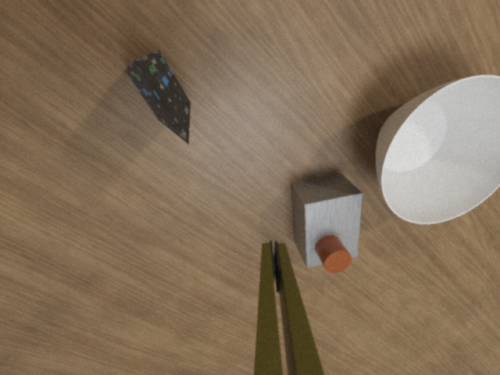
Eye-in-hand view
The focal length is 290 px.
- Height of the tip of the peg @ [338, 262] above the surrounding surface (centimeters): 2.1
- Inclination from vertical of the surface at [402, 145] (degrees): 90
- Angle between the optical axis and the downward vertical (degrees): 29
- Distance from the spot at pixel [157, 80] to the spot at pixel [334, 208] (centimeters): 16.6
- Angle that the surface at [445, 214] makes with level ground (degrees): 74
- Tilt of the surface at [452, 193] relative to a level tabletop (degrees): 65
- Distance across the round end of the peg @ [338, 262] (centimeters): 2.4
